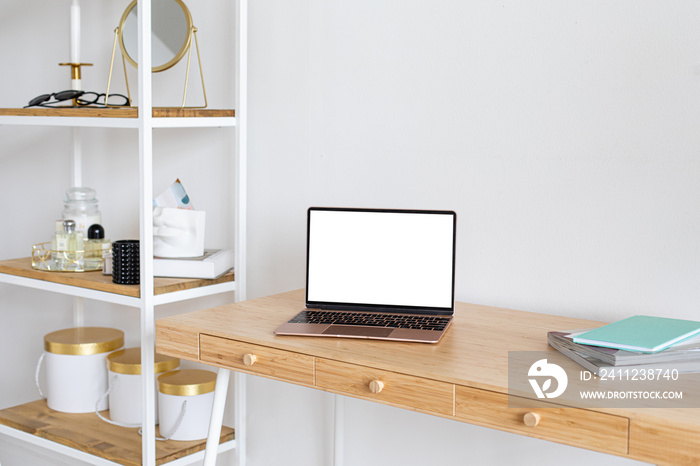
Operator: please estimate depth for the white canister with gold lid located at (78, 367)
Reply in plain English.
Robot: From the lens, the white canister with gold lid located at (78, 367) is about 2.43 metres away.
Operator: What's the z-distance of the laptop located at (377, 275) from the camera? Reply in plain English.
Robot: In camera coordinates, the laptop located at (377, 275) has a depth of 2.02 metres.
Operator: Work out which of the laptop keyboard located at (371, 320) and the perfume bottle located at (68, 248) is closer to the camera. Reply in plain English.
Robot: Comparing the laptop keyboard located at (371, 320) and the perfume bottle located at (68, 248), the smaller distance from the camera belongs to the laptop keyboard.
Operator: How much distance separates the camera from the mirror stand located at (186, 72)? Reply in plain English.
Robot: Looking through the camera, the mirror stand located at (186, 72) is about 2.39 metres away.
Operator: How far into the scene is the surface at (603, 287), counting from the camera? Reply in plain English.
Robot: From where the picture was taken, the surface at (603, 287) is about 1.99 metres away.
Operator: What distance is the surface at (357, 132) from the camera at? Reply in plain English.
Robot: In camera coordinates, the surface at (357, 132) has a depth of 2.23 metres.
